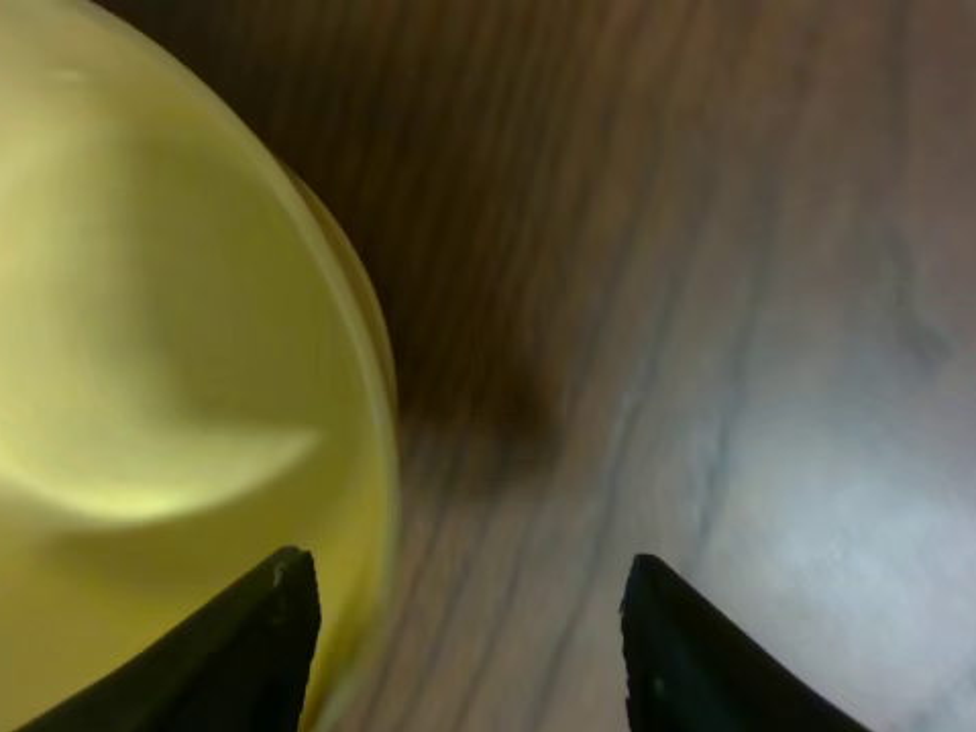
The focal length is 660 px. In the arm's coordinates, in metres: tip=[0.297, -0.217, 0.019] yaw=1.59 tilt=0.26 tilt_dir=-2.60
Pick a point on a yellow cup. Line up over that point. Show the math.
Yellow cup: at (109, 388)
Spot straight below the gripper: (484, 517)
Error right in the picture: about -0.074 m
Error up in the picture: about 0.022 m
Picture right, in the arm's axes = (cos(yaw), sin(yaw)) = (cos(1.59), sin(1.59)) = (-0.019, 1.000)
Picture up, in the arm's axes = (-sin(yaw), cos(yaw)) = (-1.000, -0.019)
Move = error right * picture right + error up * picture up = -0.074 * (-0.019, 1.000) + 0.022 * (-1.000, -0.019) = (-0.021, -0.074) m
Target = tip + move = (0.297, -0.217) + (-0.021, -0.074) = (0.276, -0.291) m
Length of the move = sqrt((-0.021)^2 + (-0.074)^2) = 0.077 m
Lined up before the move (within 0.02 m)? 0.077 >= 0.02, so no
